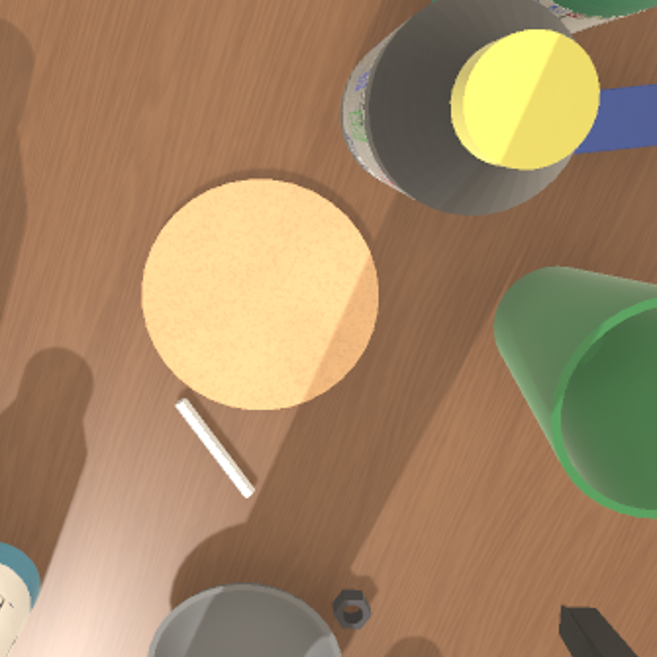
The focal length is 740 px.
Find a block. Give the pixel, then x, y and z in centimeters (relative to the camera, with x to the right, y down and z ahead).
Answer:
(640, 118), at (12.0, -8.1, 29.4)

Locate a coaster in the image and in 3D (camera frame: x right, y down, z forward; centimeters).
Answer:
(259, 295), at (-3.0, -1.5, 32.1)

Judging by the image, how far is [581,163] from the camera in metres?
0.320

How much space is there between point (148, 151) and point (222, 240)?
49 mm

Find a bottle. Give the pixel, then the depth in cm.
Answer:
(489, 104), 16.6 cm

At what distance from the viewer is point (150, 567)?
1.175 ft

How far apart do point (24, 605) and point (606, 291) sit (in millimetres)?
283

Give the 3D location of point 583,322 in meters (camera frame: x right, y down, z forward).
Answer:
(0.080, -0.002, 0.240)

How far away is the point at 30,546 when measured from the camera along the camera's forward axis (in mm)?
351

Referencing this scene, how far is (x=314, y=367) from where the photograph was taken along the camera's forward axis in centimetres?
33.2

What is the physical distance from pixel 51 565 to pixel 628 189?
31.7 centimetres

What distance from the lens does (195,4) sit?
0.957ft

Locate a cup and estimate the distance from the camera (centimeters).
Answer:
(646,387), 30.2 centimeters

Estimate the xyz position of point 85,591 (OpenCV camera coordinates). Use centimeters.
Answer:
(-12.0, 13.0, 35.9)

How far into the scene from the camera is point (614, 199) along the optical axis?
32.5cm

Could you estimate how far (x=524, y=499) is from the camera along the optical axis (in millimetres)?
360

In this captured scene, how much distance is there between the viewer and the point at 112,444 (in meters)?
0.340
